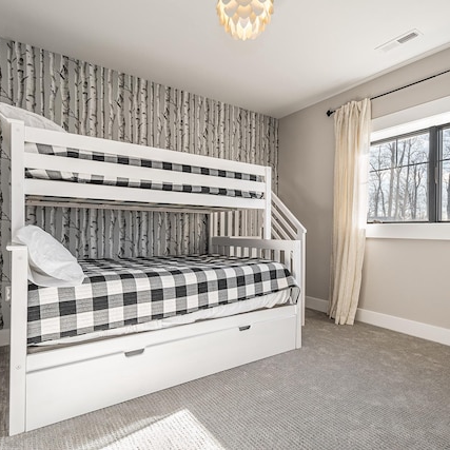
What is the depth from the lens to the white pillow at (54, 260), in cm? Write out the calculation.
Edges: (17, 230), (81, 283)
Physical size across the view ≈ 35.6 cm
Size in the image = √((81 − 17)² + (283 − 230)²) = 83 px
Focal length ≈ 340 px
Distance from the camera = focal length × physical size ÷ size in the image = 340 × 35.6 ÷ 83 = 145.8 cm
